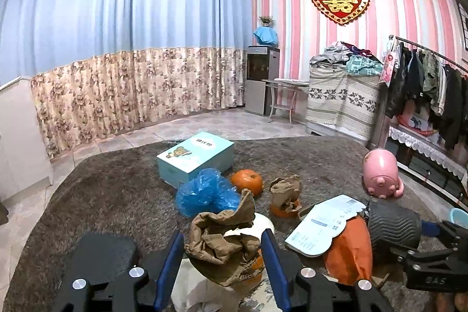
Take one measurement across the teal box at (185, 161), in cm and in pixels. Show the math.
Actual size ≈ 12.6 cm
Edge pixels: (159, 171), (233, 144)
Apparent size = √((233 − 159)² + (171 − 144)²) = 79 px
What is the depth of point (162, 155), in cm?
29.3
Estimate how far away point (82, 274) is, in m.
0.157
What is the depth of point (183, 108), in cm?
247.1
